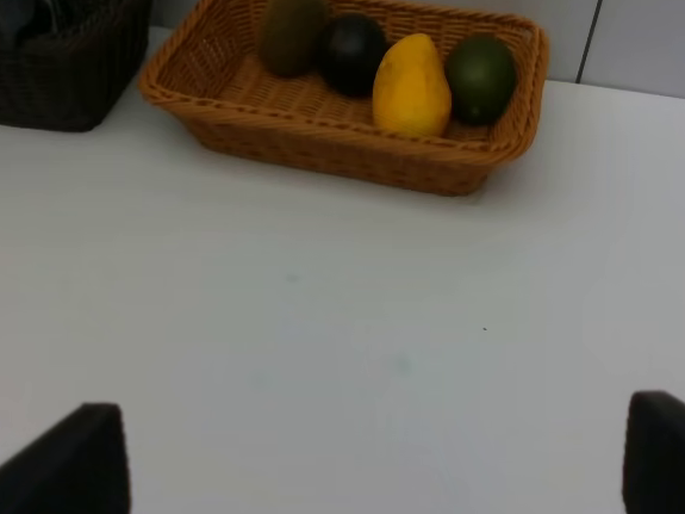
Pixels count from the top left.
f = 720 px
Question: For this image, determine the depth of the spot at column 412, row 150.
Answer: Maybe 51.3 cm.

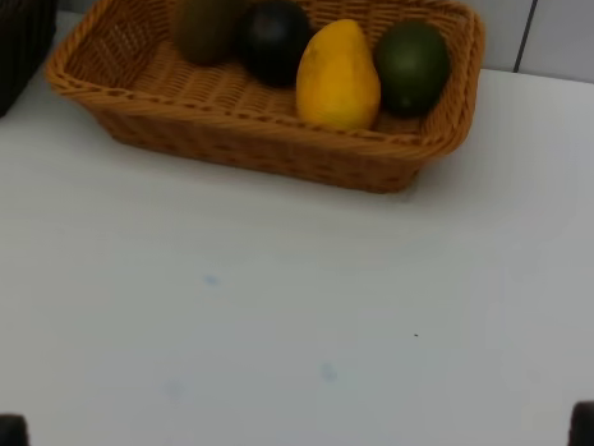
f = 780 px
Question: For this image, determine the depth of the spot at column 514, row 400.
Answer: Maybe 45.6 cm.

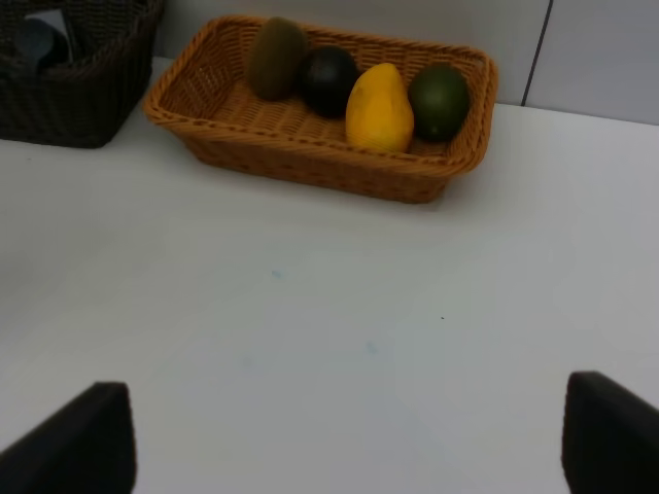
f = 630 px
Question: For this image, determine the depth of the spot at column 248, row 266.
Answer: Maybe 51.9 cm.

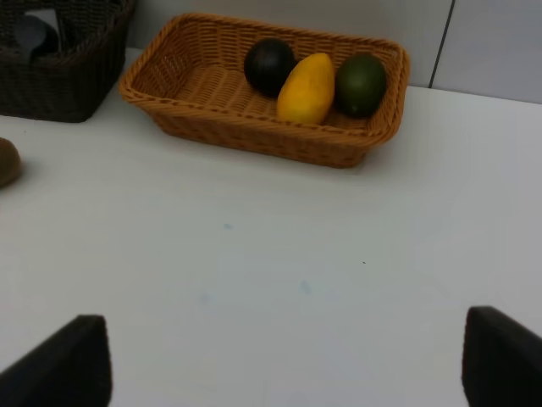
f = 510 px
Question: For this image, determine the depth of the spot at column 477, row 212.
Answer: Maybe 52.1 cm.

